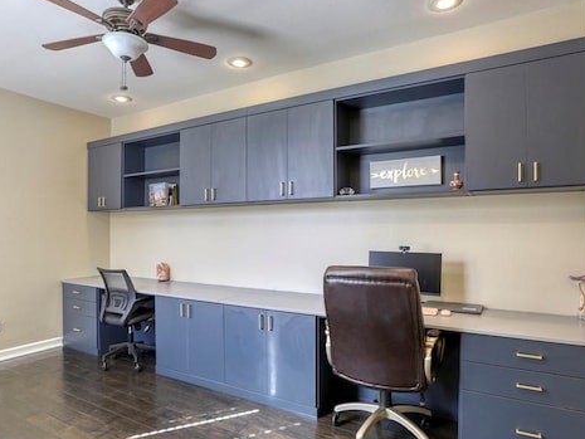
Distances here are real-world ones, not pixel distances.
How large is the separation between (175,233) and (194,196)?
821 millimetres

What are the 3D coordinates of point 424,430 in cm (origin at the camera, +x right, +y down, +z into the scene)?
(88, 141, 264)

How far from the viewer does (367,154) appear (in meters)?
3.29

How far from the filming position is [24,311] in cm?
415

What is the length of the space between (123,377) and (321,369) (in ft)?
6.24

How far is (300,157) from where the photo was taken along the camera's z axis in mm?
3252

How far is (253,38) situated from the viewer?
3.06 metres

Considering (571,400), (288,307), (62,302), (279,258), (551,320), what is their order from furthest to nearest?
1. (62,302)
2. (279,258)
3. (288,307)
4. (551,320)
5. (571,400)

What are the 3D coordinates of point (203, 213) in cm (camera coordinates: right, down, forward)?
(-97, -7, 428)

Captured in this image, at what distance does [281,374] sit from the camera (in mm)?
2940

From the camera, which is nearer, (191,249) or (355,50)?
(355,50)

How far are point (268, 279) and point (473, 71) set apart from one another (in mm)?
2361

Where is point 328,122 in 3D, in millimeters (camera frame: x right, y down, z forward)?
(278, -747, 3130)

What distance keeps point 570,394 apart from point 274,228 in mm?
2468

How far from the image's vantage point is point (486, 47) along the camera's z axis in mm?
2935

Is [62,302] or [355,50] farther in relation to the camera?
[62,302]

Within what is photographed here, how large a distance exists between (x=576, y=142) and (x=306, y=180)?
1.74 m

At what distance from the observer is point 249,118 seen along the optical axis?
3.53 m

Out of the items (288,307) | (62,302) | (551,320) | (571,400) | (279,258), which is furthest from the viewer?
(62,302)

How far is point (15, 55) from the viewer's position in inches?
129

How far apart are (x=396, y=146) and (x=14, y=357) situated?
428 centimetres

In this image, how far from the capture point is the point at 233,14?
2719mm

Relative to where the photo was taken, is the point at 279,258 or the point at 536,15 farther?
the point at 279,258
